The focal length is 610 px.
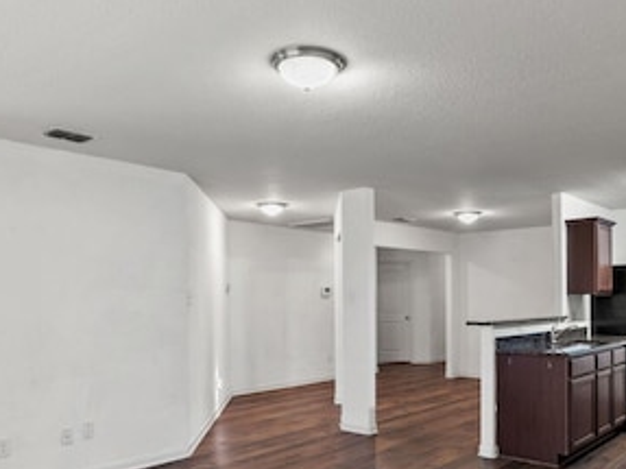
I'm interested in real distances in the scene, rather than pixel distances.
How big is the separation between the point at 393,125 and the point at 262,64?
49.3 inches

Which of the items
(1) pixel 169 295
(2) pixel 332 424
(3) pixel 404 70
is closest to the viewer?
(3) pixel 404 70

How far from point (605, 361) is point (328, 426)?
2.79m

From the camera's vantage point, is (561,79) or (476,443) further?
(476,443)

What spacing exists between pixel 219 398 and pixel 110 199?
321 centimetres

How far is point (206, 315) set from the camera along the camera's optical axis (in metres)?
6.28

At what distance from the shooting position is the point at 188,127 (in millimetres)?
4018

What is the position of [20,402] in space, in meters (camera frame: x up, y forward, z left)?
(-1.18, 4.24, 2.00)

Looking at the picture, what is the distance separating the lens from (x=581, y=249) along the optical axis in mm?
6100

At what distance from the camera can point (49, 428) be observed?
171 inches

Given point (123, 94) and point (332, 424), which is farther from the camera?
point (332, 424)

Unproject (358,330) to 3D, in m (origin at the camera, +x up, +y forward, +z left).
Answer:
(-0.97, 5.92, -0.47)

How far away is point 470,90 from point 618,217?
493cm

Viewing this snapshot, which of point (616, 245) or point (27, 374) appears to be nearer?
point (27, 374)

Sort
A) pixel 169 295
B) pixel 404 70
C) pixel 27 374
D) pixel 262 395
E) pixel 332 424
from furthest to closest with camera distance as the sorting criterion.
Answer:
pixel 262 395, pixel 332 424, pixel 169 295, pixel 27 374, pixel 404 70

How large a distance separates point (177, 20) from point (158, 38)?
0.21m

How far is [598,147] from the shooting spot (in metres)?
4.39

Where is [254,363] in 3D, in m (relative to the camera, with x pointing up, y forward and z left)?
(-1.85, 8.52, 0.81)

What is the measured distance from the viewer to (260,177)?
554 cm

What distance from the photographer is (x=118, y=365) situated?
4786 mm

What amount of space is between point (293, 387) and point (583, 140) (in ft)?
19.3

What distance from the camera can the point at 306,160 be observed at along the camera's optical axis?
4.86 meters

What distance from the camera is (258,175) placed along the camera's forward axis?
5451 mm
